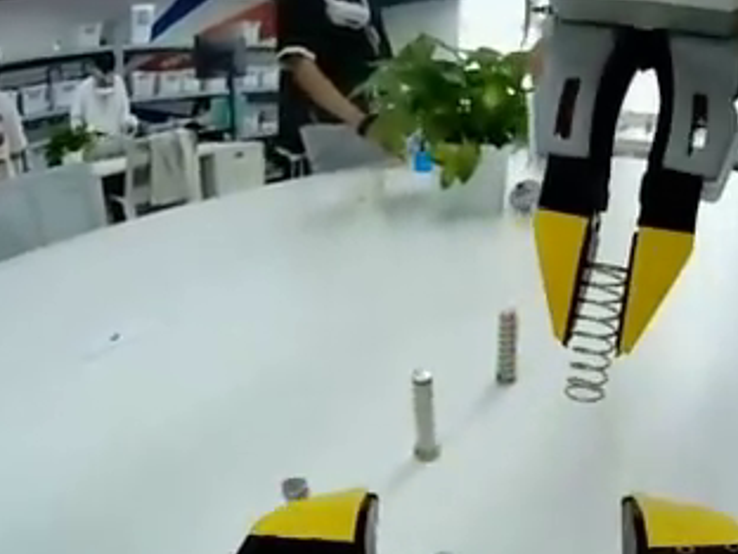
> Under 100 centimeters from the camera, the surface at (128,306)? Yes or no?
Yes
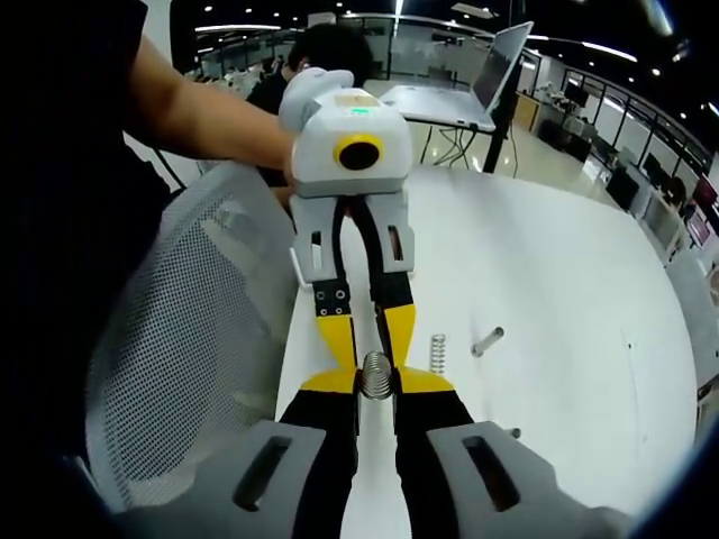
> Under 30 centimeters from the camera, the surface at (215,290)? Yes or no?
Yes
